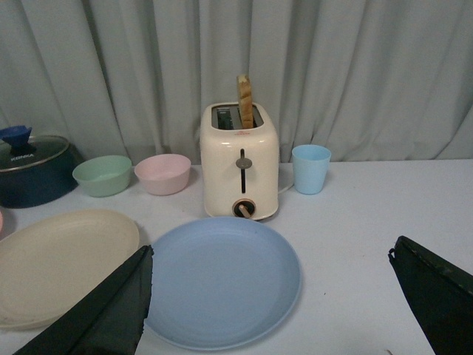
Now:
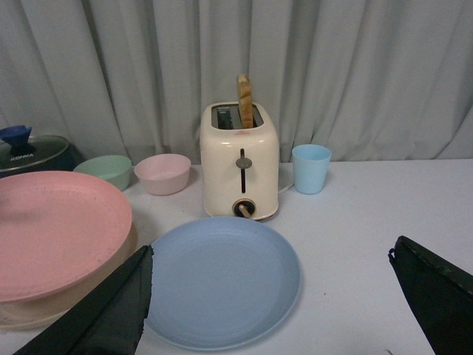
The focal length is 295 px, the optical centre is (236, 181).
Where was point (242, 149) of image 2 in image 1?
[242, 149]
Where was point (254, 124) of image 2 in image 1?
[254, 124]
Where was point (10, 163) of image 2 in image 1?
[10, 163]
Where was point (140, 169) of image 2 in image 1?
[140, 169]
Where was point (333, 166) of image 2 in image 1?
[333, 166]
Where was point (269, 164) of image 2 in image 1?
[269, 164]
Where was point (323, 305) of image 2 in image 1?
[323, 305]
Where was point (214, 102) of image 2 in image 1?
[214, 102]
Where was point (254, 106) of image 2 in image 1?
[254, 106]
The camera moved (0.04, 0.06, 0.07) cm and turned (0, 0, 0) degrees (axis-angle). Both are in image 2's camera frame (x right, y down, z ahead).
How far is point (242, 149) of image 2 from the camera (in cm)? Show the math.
In image 1: (242, 149)
Lens distortion: small
Corrected for the turn = (242, 149) rotated by (0, 0, 0) degrees = (242, 149)
Shift in x = 242 − 242 = 0 px, too small to triangulate
Estimated depth ≈ 45.0 cm
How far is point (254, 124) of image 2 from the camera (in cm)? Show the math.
In image 1: (254, 124)
Lens distortion: small
Corrected for the turn = (254, 124) rotated by (0, 0, 0) degrees = (254, 124)
Shift in x = 254 − 254 = 0 px, too small to triangulate
Estimated depth ≈ 52.8 cm
